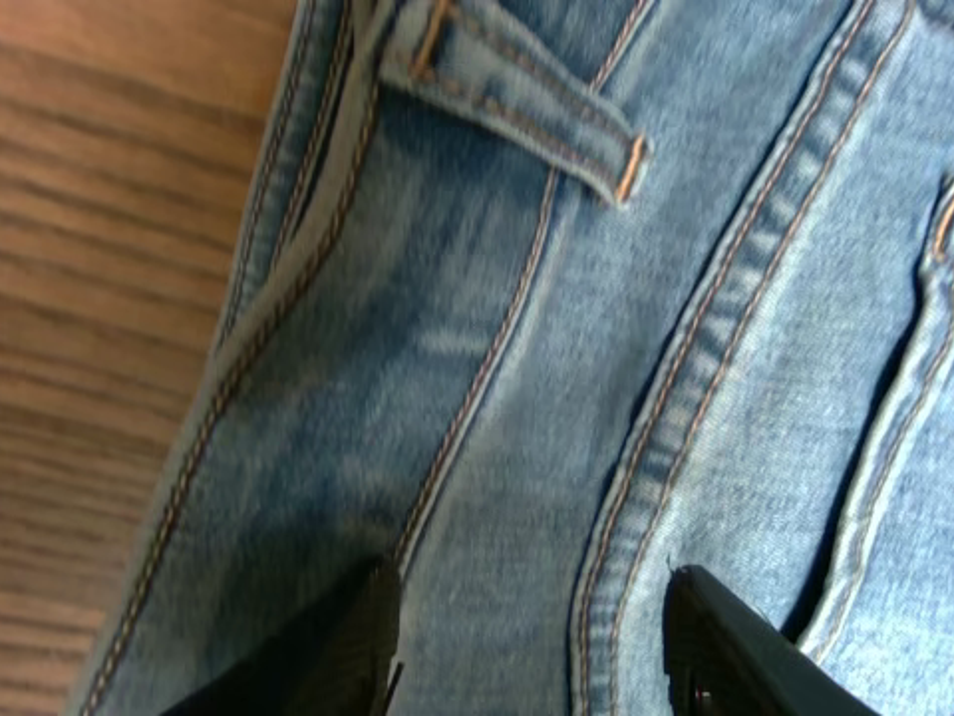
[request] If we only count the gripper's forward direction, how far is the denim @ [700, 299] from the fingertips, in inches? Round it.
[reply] Roughly 2 inches
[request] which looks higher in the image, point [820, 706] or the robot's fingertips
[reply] The robot's fingertips
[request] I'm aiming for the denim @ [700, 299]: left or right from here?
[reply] Right
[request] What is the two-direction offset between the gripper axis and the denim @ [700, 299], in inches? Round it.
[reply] 1 inch right; 1 inch up
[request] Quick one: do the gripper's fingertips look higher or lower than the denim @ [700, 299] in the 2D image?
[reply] Lower
